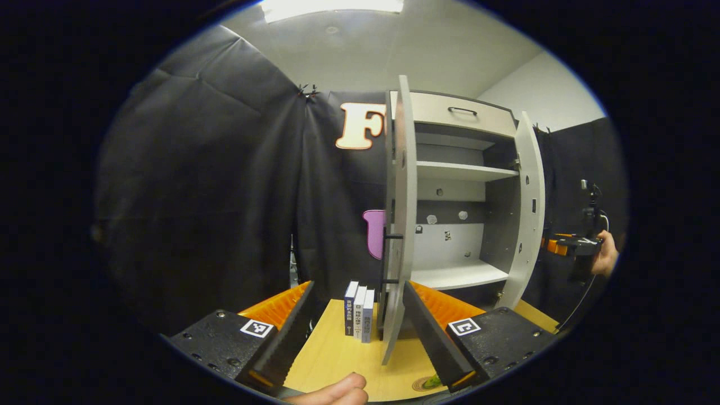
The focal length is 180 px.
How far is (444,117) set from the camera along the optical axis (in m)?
0.467

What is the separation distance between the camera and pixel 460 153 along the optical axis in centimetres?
70.9

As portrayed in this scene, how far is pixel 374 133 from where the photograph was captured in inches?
32.07

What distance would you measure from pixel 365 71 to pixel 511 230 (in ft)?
7.494

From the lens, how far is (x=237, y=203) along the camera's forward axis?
0.437 meters

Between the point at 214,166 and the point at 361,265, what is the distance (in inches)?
31.99

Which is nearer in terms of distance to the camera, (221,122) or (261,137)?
(221,122)

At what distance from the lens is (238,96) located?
365 millimetres

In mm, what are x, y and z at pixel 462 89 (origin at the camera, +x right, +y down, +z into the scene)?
(1305, -1653, 1527)

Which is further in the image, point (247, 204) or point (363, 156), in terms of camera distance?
point (363, 156)

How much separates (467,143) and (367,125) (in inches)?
19.21

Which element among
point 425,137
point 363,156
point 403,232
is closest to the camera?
point 403,232

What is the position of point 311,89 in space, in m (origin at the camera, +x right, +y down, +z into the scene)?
(-0.293, -0.805, 0.863)

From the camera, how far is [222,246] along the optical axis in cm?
37.1

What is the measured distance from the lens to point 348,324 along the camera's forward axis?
0.583 meters

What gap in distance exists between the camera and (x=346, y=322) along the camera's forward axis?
584mm

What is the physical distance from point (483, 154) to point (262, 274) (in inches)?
43.00

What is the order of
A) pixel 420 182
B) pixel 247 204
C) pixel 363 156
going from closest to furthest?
pixel 247 204 < pixel 420 182 < pixel 363 156

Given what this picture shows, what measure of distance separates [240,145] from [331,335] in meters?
0.878

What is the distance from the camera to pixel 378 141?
0.821 m

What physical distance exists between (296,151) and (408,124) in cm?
65.1

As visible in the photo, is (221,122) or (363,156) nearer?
(221,122)

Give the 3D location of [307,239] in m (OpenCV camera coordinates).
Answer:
(-0.246, 0.187, 0.815)
